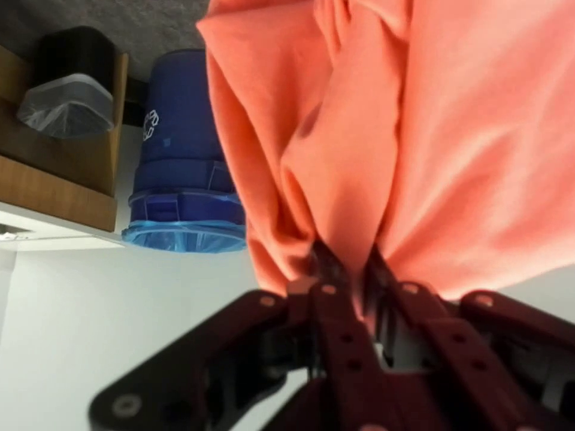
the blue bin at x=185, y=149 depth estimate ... 1.92 m
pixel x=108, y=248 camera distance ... 2.21 m
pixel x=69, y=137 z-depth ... 2.13 m
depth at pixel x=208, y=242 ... 2.23 m
